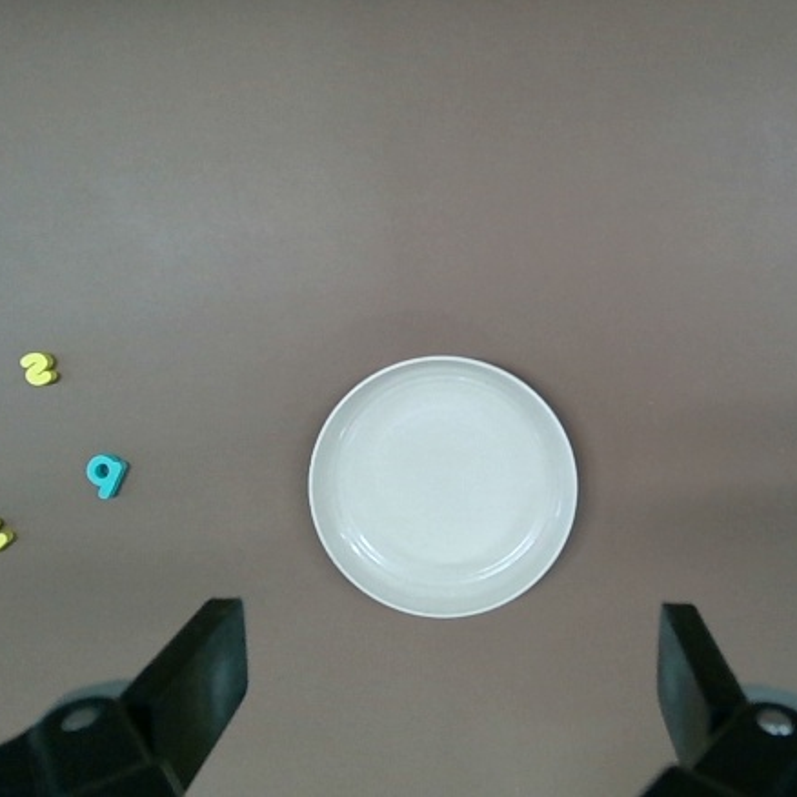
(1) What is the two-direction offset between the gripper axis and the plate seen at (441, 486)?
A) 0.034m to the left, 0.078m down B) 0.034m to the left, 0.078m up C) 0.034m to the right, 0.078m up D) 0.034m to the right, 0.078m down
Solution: A) 0.034m to the left, 0.078m down
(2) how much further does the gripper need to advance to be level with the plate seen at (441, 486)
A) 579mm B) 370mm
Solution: B) 370mm
